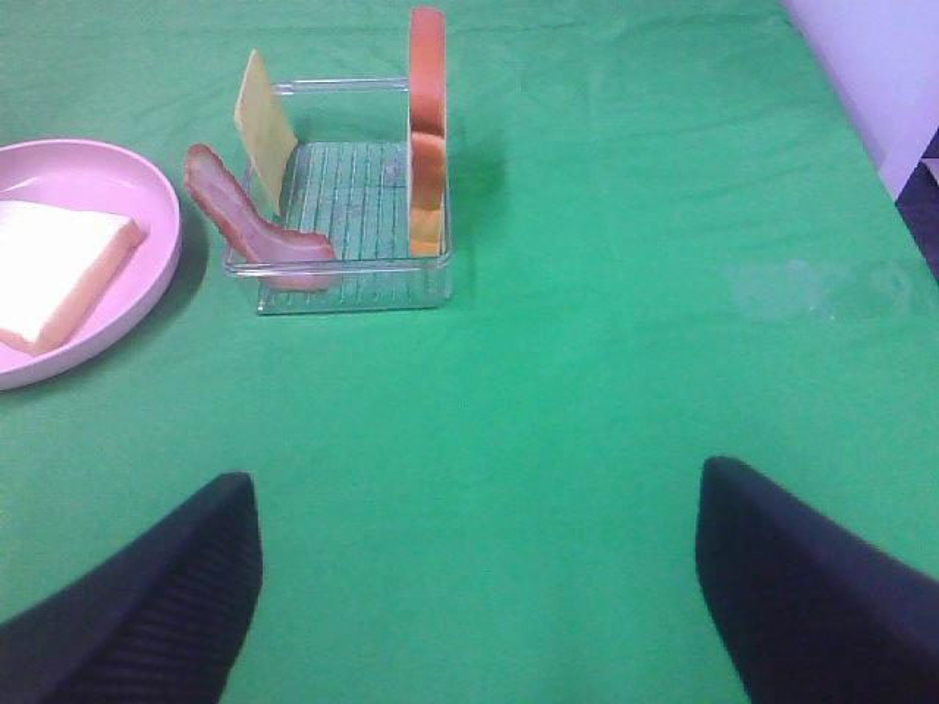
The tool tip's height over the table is 0.23 meters.
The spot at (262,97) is 0.06 meters above the table.
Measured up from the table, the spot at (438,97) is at 0.11 meters.
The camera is 0.35 meters above the table.
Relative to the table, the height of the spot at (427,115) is 0.11 meters.
